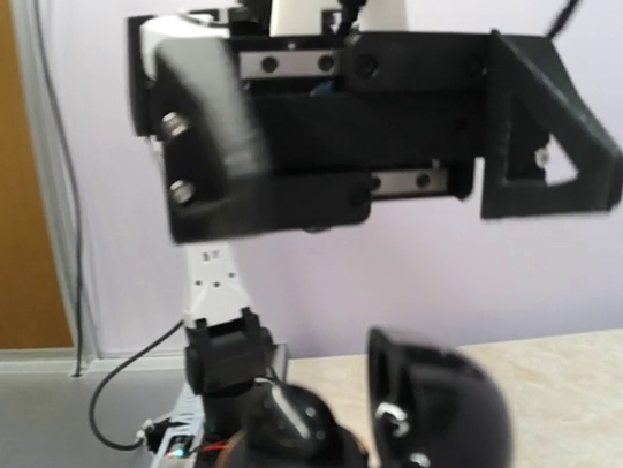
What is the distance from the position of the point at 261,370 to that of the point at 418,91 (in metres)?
0.438

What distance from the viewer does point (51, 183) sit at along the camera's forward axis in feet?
2.530

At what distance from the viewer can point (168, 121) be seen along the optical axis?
0.169 meters

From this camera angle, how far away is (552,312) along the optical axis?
830mm

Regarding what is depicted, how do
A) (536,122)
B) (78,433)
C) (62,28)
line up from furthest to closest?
(62,28) > (78,433) > (536,122)

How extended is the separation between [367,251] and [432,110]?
60.9 centimetres

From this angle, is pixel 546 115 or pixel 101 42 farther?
pixel 101 42

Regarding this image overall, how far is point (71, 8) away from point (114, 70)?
0.103m

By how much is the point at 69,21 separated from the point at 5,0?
0.111 meters

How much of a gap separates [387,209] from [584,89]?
1.021 ft

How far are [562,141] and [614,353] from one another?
0.676 m

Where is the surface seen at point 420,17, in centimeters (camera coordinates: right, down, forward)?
(13.9, -27.1, 71.0)

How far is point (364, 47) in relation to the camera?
184 mm

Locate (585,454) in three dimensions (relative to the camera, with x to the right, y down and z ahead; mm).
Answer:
(275, 220, 539)

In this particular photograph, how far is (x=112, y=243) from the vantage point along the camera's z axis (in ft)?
2.647

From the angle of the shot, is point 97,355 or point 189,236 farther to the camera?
point 97,355

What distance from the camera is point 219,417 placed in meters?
0.604

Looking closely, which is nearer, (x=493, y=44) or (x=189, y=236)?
(x=189, y=236)

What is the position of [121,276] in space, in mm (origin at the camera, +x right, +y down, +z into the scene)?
(-274, 61, 821)

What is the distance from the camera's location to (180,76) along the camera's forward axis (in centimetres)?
15.0

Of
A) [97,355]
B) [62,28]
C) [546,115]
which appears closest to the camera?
[546,115]

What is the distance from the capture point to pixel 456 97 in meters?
0.203

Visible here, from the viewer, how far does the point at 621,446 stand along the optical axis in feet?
1.771
